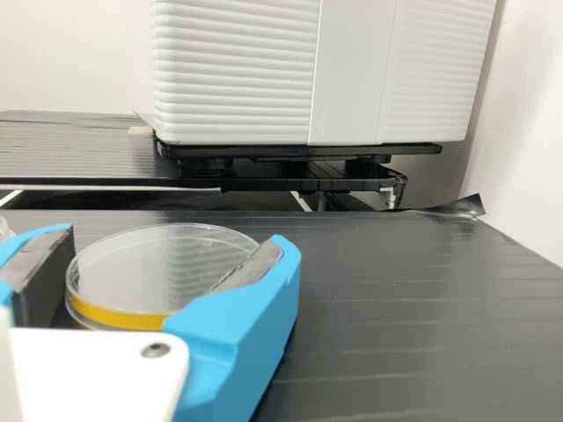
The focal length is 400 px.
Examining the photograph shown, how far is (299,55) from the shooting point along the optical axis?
32.4 centimetres

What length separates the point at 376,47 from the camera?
34.3cm

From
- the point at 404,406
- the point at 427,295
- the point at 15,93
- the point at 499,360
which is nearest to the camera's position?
the point at 404,406

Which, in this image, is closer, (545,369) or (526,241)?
(545,369)

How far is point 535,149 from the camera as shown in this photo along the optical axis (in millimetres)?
375

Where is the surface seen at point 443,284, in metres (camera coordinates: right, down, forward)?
(0.080, 0.037, 0.196)

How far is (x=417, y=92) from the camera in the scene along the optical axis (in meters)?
0.380

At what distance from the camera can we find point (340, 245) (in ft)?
0.768

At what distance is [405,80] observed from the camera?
0.368m

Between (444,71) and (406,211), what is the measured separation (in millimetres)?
165

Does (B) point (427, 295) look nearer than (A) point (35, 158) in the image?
Yes

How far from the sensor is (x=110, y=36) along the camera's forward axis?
960mm

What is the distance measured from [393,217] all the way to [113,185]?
0.255 meters

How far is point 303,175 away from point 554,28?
0.854ft

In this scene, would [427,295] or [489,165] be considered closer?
[427,295]

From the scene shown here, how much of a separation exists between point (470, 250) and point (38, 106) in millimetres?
1066

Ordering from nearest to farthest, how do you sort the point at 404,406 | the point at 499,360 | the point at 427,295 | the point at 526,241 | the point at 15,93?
the point at 404,406
the point at 499,360
the point at 427,295
the point at 526,241
the point at 15,93

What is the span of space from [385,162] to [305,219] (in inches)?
10.48

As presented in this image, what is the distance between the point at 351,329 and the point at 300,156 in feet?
0.831

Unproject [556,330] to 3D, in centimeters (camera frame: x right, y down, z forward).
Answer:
(11.4, 5.0, 16.4)

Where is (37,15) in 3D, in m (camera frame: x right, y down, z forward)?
(-0.564, -0.452, 0.916)

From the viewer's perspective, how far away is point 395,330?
157mm

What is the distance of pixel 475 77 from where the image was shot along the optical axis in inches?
15.82
